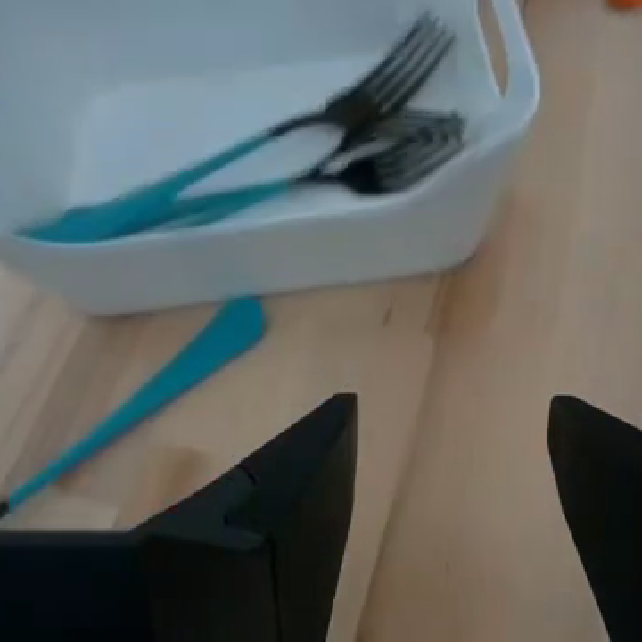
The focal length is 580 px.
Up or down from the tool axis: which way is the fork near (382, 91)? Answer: Up
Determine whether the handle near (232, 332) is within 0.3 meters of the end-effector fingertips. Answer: Yes
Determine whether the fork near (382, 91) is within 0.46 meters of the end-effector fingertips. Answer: Yes
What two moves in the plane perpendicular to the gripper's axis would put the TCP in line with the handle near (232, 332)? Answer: 0.079 meters left and 0.024 meters down
